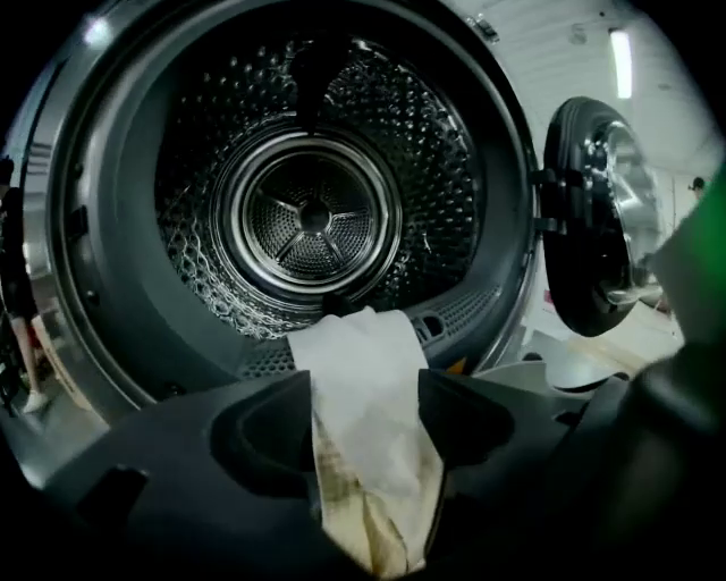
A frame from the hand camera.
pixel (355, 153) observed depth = 45 cm
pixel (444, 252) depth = 42 cm
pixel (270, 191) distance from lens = 42 cm
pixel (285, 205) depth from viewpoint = 44 cm
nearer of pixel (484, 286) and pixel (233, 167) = pixel (484, 286)
